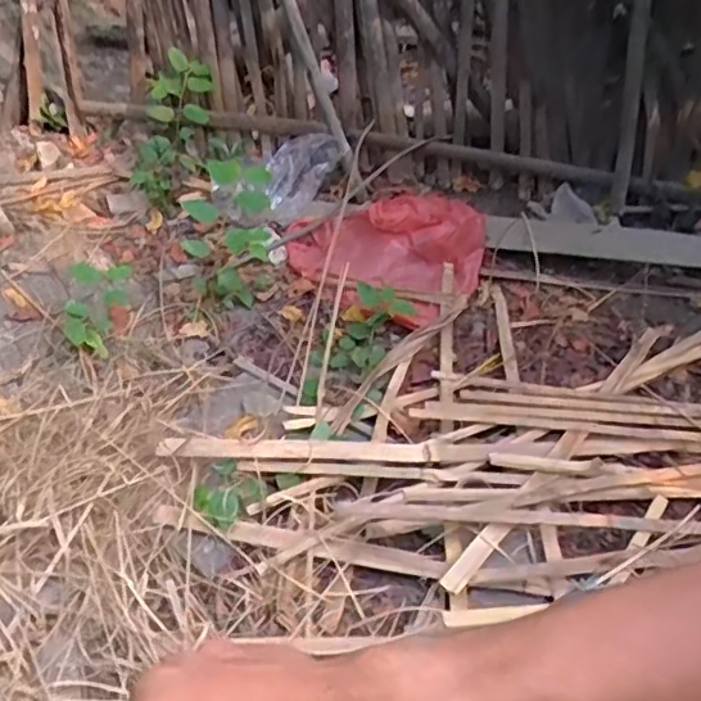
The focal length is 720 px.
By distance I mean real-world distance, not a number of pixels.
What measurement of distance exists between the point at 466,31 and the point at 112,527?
1.096 metres

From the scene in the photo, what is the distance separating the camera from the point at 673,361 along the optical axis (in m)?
1.269

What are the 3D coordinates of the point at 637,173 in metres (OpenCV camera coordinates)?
(0.557, -0.343, 1.407)

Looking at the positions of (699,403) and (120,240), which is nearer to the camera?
(699,403)

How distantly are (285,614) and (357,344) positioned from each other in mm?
496

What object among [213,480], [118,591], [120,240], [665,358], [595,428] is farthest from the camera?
[120,240]

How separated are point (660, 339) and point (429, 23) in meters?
0.731

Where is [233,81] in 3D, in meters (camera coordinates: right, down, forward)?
(-0.257, -0.588, 1.584)

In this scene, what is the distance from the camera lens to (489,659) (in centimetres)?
30.5

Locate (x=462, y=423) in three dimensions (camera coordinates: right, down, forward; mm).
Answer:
(170, 110, 1095)

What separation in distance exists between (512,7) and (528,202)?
1.291ft

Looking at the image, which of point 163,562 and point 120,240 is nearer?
point 163,562

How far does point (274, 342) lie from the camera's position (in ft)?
4.150

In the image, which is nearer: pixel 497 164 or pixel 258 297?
pixel 258 297

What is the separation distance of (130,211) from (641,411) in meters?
1.094

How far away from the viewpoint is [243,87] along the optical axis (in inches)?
63.21

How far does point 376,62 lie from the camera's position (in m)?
1.471

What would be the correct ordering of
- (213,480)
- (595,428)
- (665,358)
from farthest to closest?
(665,358)
(595,428)
(213,480)

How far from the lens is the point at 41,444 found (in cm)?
101.8

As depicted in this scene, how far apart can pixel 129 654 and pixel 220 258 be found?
2.563 feet

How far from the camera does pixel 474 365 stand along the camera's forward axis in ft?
4.110

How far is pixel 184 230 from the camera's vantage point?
150.4cm

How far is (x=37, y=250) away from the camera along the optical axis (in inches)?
55.34
